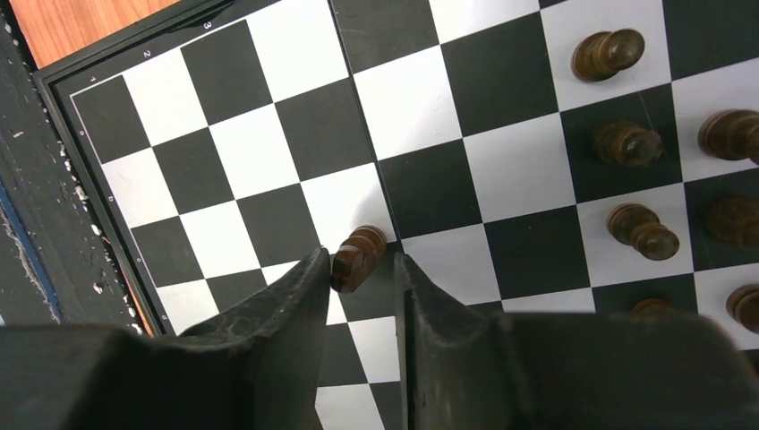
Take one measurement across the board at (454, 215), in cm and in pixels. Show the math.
Physical size: about 27.1 cm
Endpoints: (107, 215), (703, 215)
Size in pixels = 703 - 107 = 596 px
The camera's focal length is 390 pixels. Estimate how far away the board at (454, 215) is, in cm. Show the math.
Distance from the camera = focal length * physical size / size in pixels = 390 * 27.1 / 596 = 17.7 cm
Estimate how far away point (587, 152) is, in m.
0.140
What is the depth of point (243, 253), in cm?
19.0
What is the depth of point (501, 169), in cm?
14.9
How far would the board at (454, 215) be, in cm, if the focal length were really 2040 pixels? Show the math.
Distance from the camera = focal length * physical size / size in pixels = 2040 * 27.1 / 596 = 92.8 cm
